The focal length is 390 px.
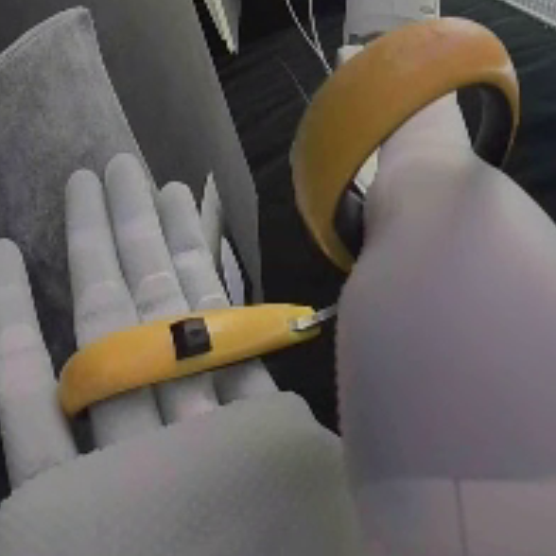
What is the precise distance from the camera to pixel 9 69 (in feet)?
0.505

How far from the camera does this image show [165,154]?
0.357m

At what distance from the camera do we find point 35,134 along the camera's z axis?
171 mm

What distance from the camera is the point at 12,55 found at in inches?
6.14

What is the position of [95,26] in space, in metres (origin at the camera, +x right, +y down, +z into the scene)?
(-0.147, -0.153, 0.254)

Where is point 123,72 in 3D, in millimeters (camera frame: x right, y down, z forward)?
(-134, -137, 292)

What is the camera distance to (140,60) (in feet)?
1.089

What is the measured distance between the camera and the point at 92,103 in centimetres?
23.1

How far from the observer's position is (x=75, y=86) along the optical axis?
0.701ft

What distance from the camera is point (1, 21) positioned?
0.504 ft

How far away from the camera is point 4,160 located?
0.481 feet

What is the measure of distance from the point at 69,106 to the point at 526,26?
93.80 inches

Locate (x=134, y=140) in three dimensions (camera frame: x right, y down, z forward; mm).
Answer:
(-114, -85, 282)
